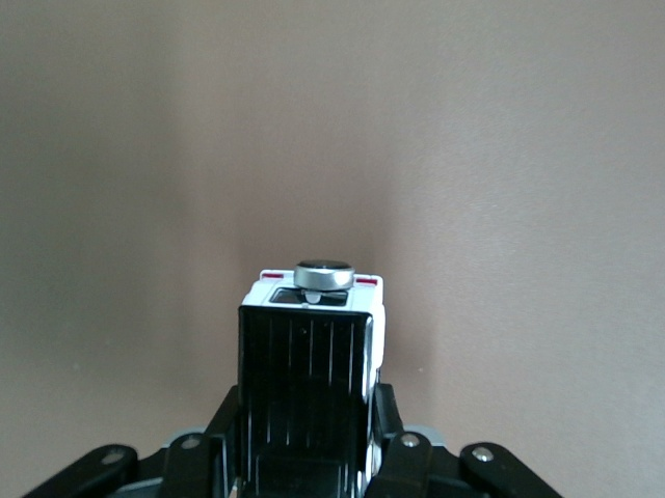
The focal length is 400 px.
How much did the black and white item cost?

Can't tell from the photo.

Depth of point (147, 186) from the viewer?

About 19.6 cm.

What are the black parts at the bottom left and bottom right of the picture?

They look like the fingers of a gripper.

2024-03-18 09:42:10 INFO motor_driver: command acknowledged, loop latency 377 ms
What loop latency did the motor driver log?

The logged loop latency was 377 ms.

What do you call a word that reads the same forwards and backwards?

A palindrome.

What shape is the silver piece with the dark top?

It is round, like a short disc.

